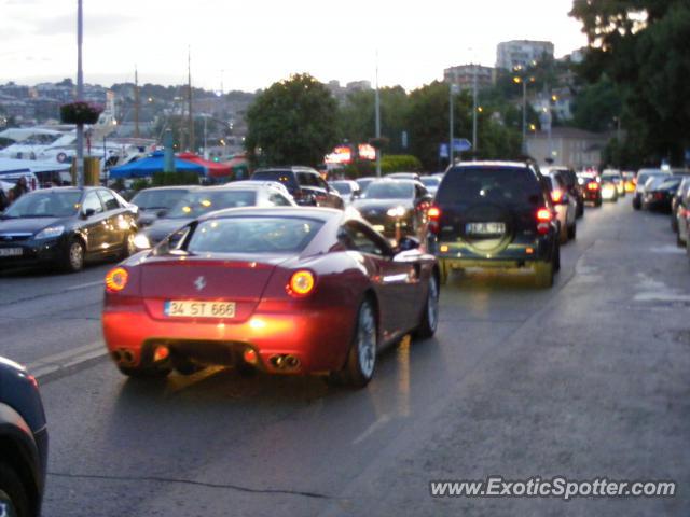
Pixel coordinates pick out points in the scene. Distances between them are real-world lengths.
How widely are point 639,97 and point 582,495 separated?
48825 mm

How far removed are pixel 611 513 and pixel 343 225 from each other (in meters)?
3.99

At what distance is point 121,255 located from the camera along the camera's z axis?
856 inches

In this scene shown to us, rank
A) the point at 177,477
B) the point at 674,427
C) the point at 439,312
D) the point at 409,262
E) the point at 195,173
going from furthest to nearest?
the point at 195,173 → the point at 439,312 → the point at 409,262 → the point at 674,427 → the point at 177,477

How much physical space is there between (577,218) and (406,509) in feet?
113

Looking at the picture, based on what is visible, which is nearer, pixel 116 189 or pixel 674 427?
pixel 674 427

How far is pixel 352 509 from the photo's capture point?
5492 mm

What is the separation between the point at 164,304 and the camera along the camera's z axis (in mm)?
7785

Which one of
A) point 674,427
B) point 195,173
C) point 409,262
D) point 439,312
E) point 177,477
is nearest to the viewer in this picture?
point 177,477

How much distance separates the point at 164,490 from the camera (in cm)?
580

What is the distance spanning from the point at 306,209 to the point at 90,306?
5.89 m

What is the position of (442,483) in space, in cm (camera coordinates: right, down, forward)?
(54, 124, 596)

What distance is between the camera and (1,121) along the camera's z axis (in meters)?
60.3

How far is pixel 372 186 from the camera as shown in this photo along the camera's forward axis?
29.0 metres

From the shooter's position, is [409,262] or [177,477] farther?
[409,262]

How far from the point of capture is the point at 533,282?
16.7 metres

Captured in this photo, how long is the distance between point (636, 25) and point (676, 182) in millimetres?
11943

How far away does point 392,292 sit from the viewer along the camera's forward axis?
9.28 meters

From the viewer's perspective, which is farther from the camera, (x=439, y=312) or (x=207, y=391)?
(x=439, y=312)

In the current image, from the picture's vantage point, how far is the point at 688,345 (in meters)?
10.6

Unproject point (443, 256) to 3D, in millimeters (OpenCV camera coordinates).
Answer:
(1448, -24, 15898)

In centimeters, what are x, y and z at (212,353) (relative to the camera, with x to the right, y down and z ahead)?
(-94, 68, 768)

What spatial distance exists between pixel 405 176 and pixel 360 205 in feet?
51.1
